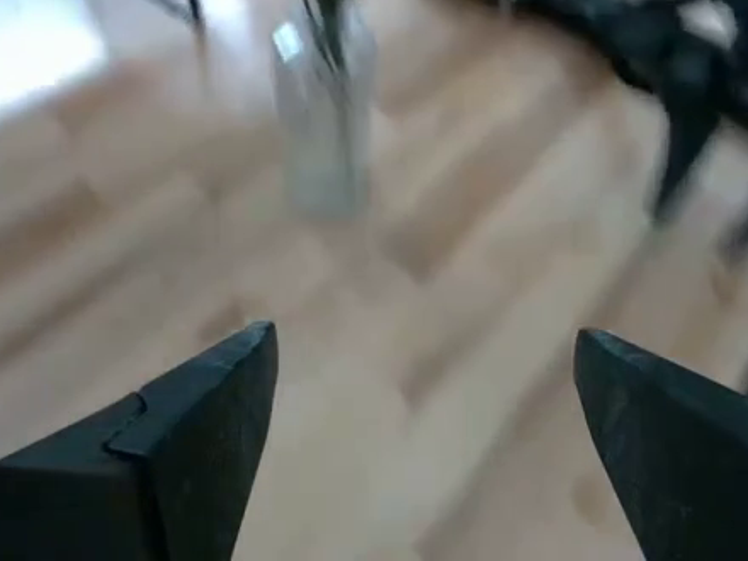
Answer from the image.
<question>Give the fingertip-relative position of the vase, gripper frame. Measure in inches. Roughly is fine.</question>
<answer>2 inches left / 2 inches up / 8 inches forward.</answer>
